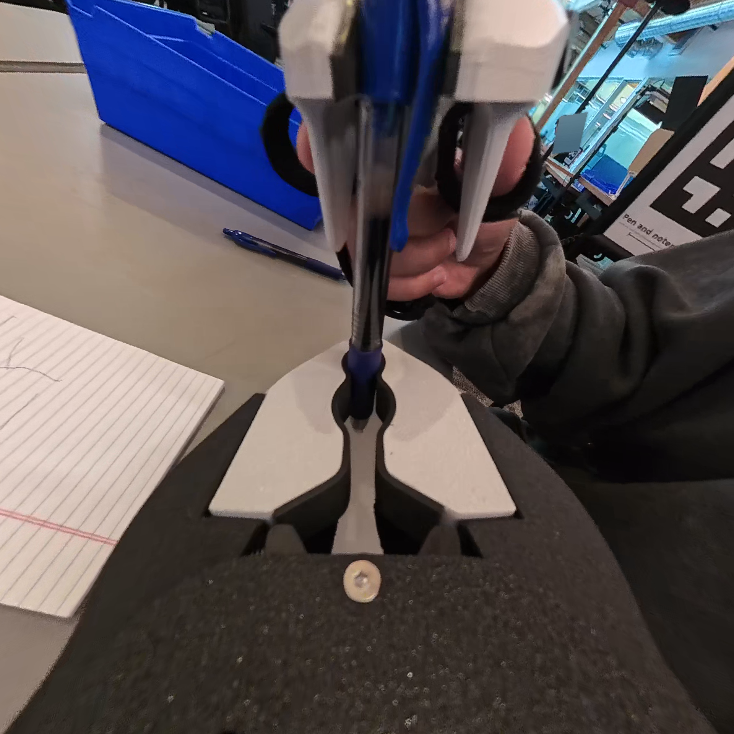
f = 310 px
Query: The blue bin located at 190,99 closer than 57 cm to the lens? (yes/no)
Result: yes
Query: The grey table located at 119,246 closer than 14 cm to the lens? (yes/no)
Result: no
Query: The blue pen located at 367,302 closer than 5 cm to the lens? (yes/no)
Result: no
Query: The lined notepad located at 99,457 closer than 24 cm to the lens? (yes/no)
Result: yes
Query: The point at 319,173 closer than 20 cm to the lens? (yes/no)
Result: yes
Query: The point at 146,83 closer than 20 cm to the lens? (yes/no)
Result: no
